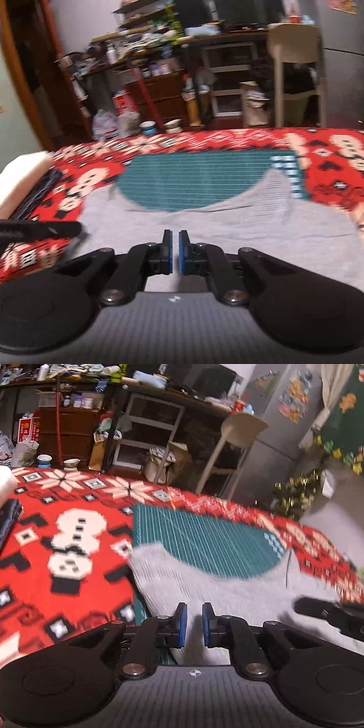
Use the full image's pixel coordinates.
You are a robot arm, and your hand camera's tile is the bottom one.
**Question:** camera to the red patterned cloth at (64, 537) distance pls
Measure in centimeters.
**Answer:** Around 22.5 centimeters.

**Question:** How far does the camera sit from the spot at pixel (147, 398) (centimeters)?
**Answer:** Around 135.7 centimeters.

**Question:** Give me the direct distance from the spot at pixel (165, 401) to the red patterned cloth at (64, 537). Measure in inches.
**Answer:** Around 65.0 inches.

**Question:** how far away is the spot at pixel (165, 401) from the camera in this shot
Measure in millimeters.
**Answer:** Around 1396 millimeters.

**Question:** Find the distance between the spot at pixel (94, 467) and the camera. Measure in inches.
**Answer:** Around 57.1 inches.

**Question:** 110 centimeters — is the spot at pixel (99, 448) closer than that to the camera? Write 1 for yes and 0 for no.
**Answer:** 0

